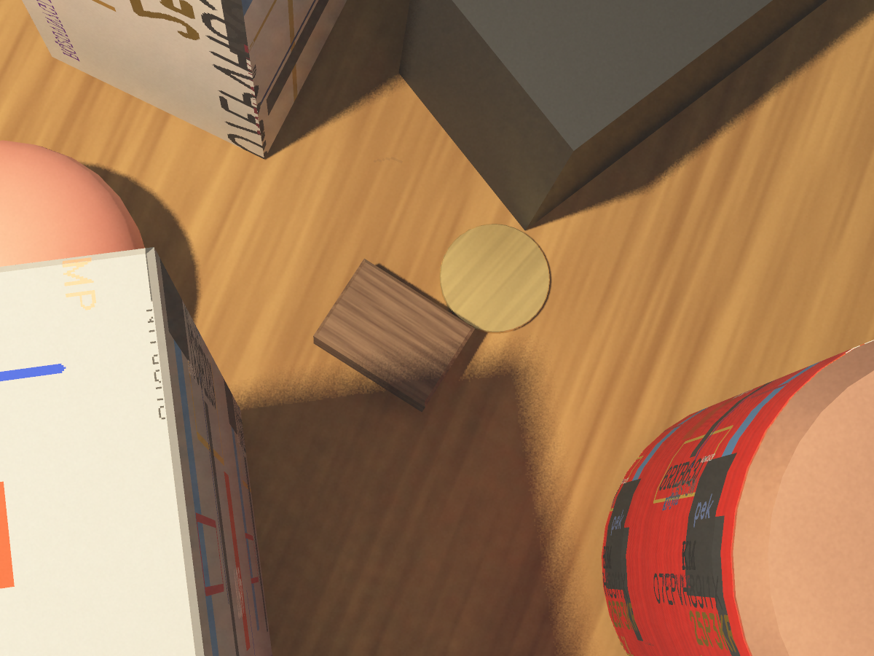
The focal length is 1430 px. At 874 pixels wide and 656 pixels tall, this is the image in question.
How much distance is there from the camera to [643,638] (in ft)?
0.929

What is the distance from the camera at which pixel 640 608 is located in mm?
277

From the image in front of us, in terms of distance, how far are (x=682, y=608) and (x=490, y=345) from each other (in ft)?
0.309

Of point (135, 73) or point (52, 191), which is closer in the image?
point (52, 191)

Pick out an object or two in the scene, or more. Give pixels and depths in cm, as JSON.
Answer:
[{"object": "coin", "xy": [494, 278], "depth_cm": 32.3}]

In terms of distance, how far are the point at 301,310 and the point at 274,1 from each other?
83 mm

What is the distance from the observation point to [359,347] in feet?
1.009

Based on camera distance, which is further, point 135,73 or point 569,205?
point 569,205

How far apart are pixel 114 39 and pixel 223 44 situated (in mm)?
40

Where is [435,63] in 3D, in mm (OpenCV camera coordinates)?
(0, -56, 301)

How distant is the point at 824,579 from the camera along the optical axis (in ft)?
0.685

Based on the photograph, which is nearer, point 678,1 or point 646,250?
point 678,1

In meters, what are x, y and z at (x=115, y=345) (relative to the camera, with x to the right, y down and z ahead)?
(-0.034, 0.002, 0.150)

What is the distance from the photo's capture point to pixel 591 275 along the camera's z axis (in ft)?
1.073

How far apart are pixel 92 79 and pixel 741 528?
0.188 meters

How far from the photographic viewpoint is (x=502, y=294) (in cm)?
32.2

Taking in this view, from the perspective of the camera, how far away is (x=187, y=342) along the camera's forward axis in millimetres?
183

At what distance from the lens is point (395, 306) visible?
0.310m
